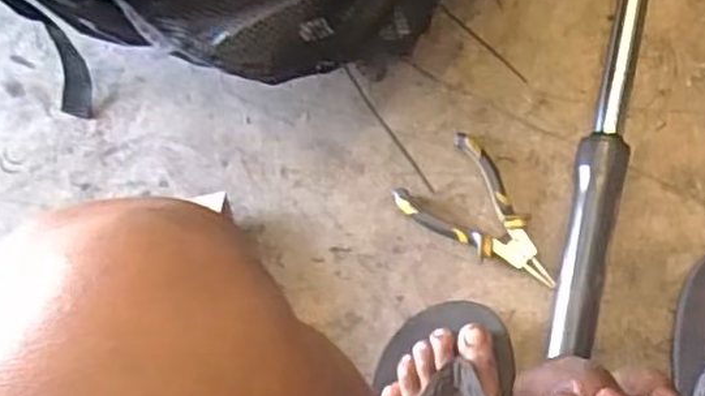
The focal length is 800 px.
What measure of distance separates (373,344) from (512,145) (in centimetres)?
20.4

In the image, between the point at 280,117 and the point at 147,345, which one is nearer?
the point at 147,345

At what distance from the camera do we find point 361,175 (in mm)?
688

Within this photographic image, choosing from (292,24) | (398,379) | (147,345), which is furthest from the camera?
(398,379)

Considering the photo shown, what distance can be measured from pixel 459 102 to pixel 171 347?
0.508m

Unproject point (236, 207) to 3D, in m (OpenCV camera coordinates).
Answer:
(-0.094, 0.010, 0.704)

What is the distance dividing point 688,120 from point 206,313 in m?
0.532

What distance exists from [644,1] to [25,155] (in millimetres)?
548

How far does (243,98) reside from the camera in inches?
28.67

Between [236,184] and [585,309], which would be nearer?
[585,309]

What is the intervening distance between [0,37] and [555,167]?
49.6 centimetres

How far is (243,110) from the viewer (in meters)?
0.726

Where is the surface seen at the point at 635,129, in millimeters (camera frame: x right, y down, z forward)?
(235, -58, 642)

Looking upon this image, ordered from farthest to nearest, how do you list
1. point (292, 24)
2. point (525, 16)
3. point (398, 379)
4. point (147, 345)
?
point (525, 16), point (398, 379), point (292, 24), point (147, 345)

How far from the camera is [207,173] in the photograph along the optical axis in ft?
2.360

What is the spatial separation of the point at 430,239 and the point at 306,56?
194mm

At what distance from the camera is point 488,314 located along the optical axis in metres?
0.625

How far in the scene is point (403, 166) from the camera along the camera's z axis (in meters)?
0.681

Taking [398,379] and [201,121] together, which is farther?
[201,121]

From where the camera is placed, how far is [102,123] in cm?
75.0

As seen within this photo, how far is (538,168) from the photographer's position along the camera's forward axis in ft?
2.159

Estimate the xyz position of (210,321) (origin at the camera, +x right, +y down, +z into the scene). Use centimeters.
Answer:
(-3.6, 3.3, 21.9)

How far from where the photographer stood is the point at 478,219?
65.6 cm
